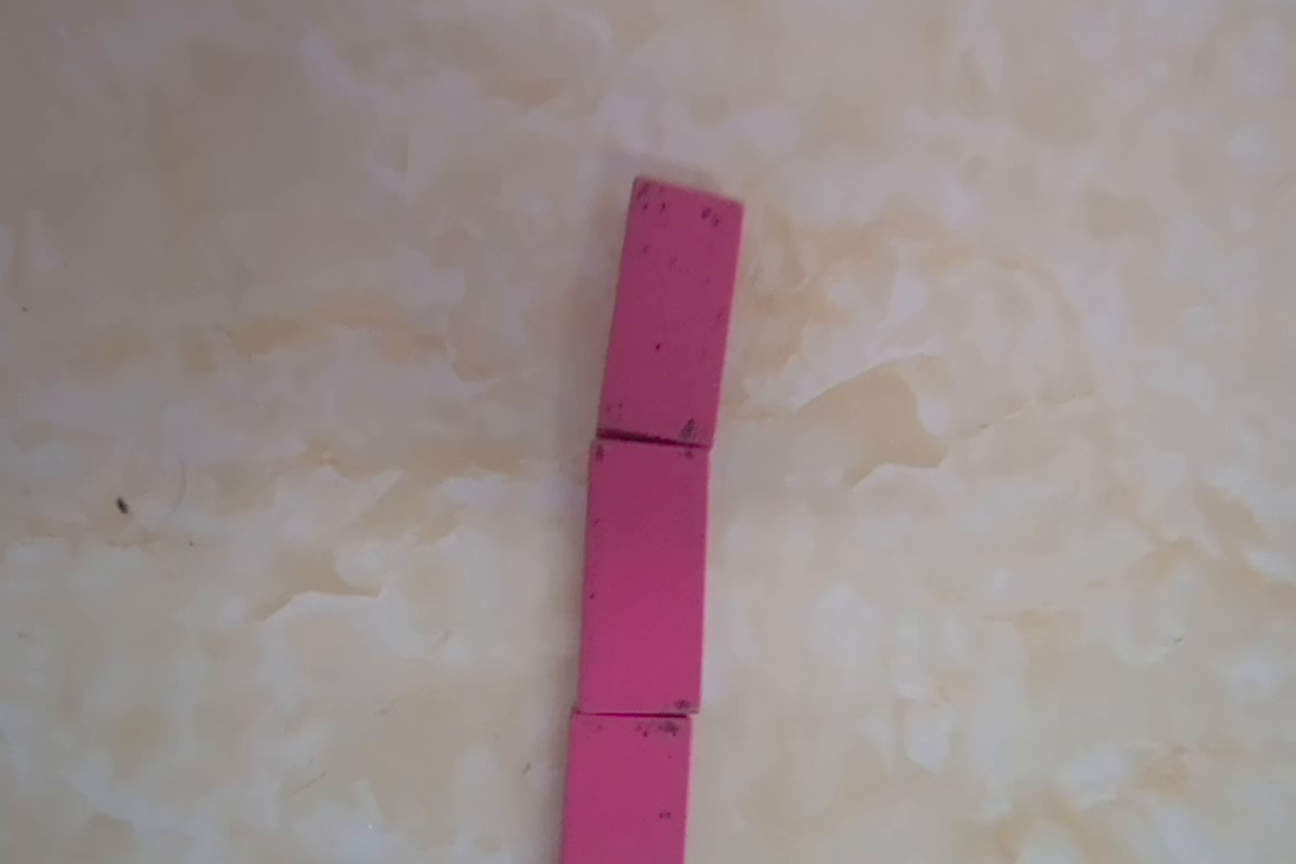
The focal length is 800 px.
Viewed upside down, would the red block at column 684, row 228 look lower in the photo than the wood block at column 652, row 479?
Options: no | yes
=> yes
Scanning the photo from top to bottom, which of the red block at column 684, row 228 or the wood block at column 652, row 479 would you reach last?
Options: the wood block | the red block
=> the wood block
